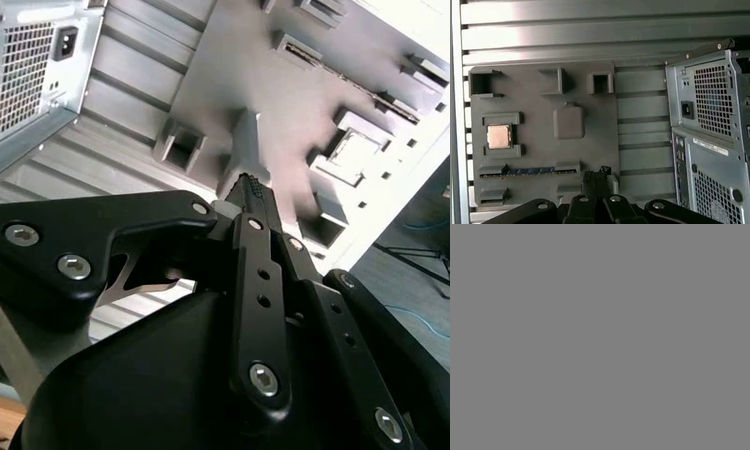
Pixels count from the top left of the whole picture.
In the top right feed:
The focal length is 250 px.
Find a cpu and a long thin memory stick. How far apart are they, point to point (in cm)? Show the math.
Cpu: at (498, 136), depth ≈ 36.0 cm
Long thin memory stick: at (529, 170), depth ≈ 36.7 cm
Gap in the image plane ≈ 6.8 cm
Depth gap = 36.7 - 36.0 = 0.7 cm
Total distance = √(gap in the image plane² + depth gap²) = √(6.8² + 0.7²) = 6.8 cm
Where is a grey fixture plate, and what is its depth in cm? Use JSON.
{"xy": [586, 149], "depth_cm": 37.5}
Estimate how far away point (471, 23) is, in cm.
38.5
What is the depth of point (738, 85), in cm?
21.5
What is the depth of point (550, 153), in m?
0.374
